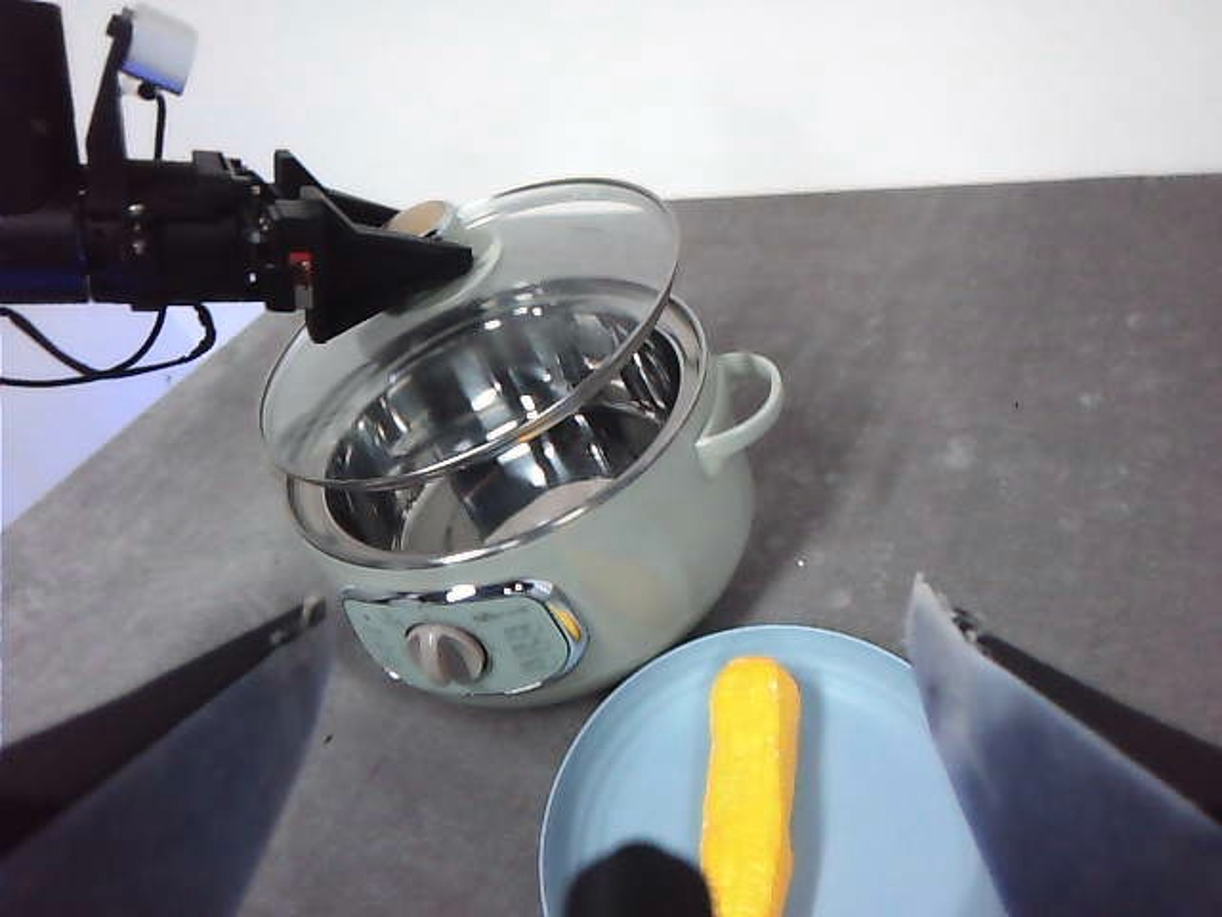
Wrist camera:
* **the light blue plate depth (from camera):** 36.9 centimeters.
